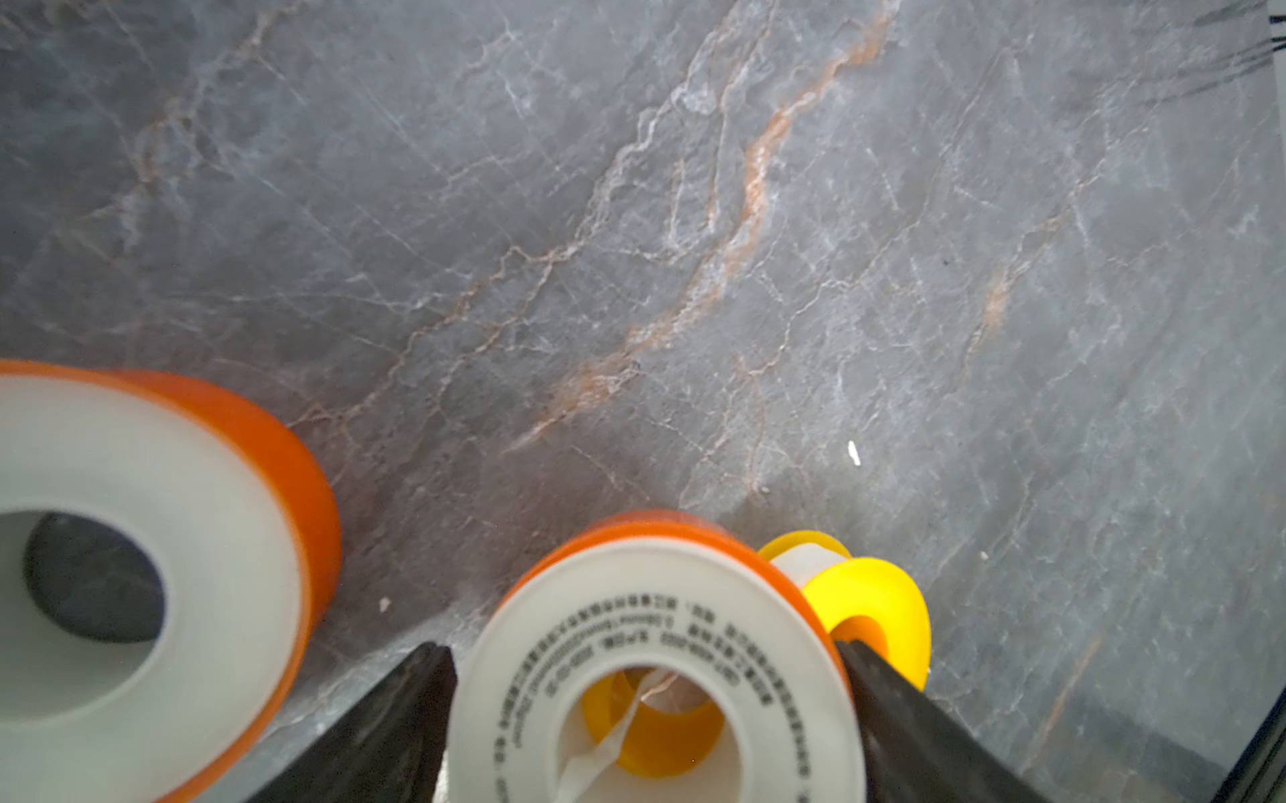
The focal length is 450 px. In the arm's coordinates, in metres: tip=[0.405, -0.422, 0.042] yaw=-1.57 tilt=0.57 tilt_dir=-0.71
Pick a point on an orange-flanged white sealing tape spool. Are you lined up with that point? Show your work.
Orange-flanged white sealing tape spool: pixel (654, 612)
Spot straight below the gripper: (596, 596)
Gap right in the picture ≈ -0.006 m, after correcting for the viewing angle (in raw pixels, the point is right of the landing spot)
Gap up in the picture ≈ 0.021 m, after correcting for the viewing angle (in raw pixels, the point is below the landing spot)
Picture right, in the arm's axes = (cos(yaw), sin(yaw)) = (cos(-1.57), sin(-1.57)) = (0.001, -1.000)
Picture up, in the arm's axes = (-sin(yaw), cos(yaw)) = (1.000, 0.001)
Move = gap right × picture right + gap up × picture up = -0.006 × (0.001, -1.000) + 0.021 × (1.000, 0.001) = (0.021, 0.006) m
New position = tip + move = (0.405, -0.422) + (0.021, 0.006) = (0.426, -0.416) m
Distance to move = √(0.021² + 0.006²) = 0.022 m
Lined up (within 0.02 m)? 0.022 ≥ 0.02, so no
